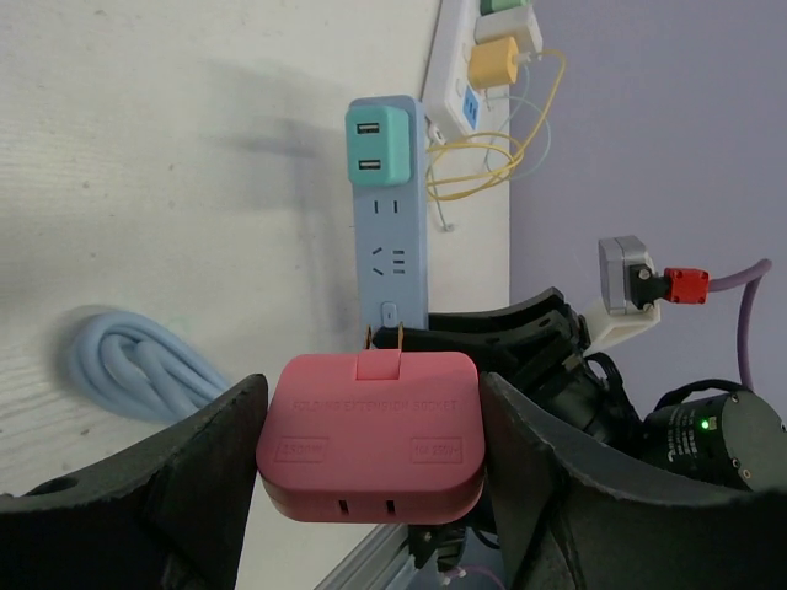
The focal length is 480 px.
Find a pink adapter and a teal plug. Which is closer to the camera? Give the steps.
Pink adapter: at (373, 436), depth ≈ 12.5 cm
Teal plug: at (378, 129), depth ≈ 23.9 cm
Depths: 12.5 < 23.9
Closer to the camera: pink adapter
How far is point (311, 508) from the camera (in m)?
0.120
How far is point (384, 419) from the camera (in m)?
0.129
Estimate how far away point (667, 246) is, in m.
0.674
